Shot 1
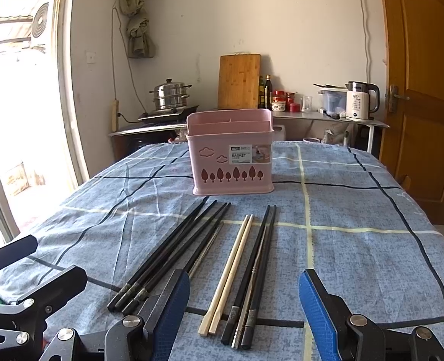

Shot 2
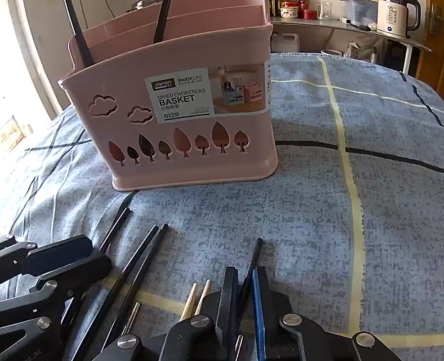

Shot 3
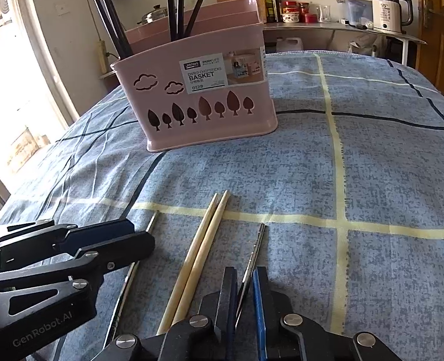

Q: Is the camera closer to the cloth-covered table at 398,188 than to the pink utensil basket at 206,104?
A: Yes.
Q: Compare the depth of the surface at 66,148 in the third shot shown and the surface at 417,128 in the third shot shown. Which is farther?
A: The surface at 66,148 in the third shot shown.
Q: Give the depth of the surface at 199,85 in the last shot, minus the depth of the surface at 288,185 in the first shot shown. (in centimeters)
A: -23 centimetres.
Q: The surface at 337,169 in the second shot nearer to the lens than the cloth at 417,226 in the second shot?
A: No.
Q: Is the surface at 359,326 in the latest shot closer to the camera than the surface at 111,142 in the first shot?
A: Yes.
